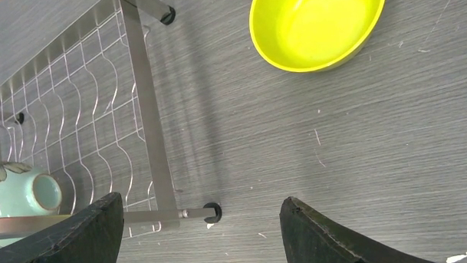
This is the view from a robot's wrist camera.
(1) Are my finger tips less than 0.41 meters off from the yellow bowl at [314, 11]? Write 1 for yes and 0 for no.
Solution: 1
